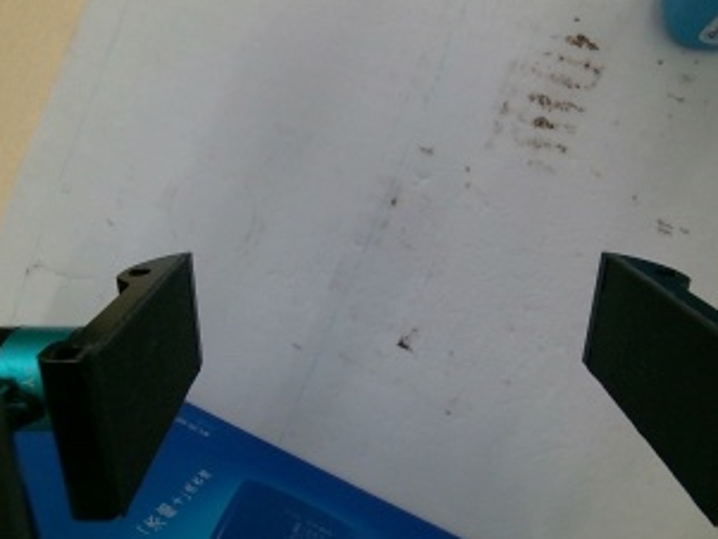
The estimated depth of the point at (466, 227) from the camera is 27.3 cm.
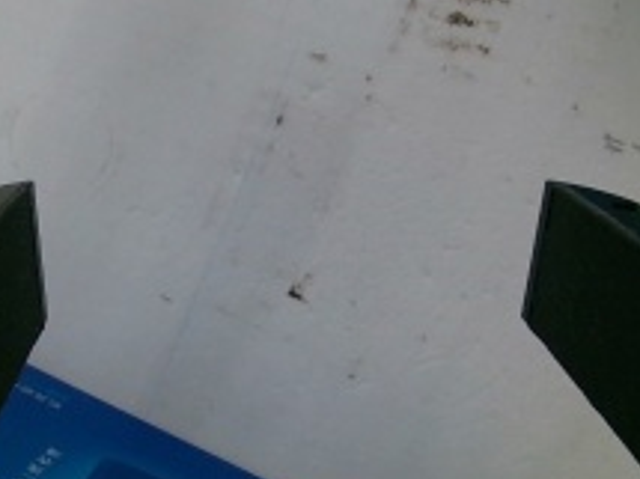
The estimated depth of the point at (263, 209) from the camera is 28.2 cm.
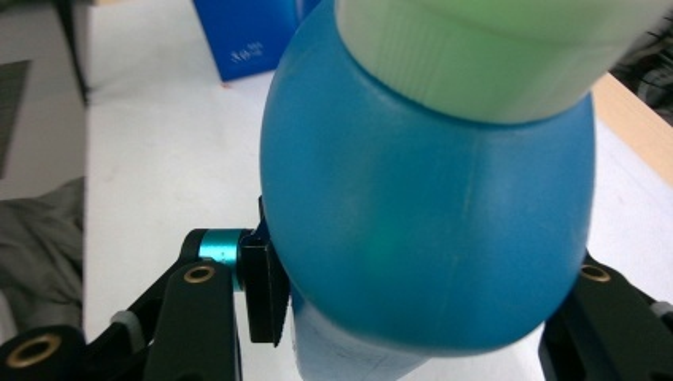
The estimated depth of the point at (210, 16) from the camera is 32.1 cm.
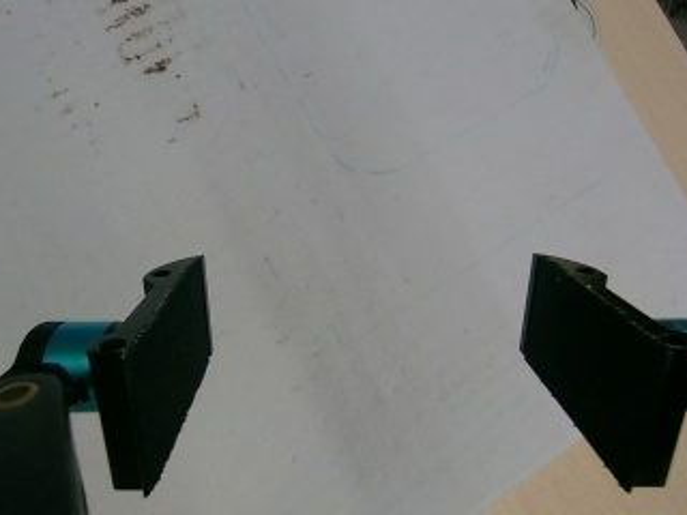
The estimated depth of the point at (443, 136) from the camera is 29.0 cm.
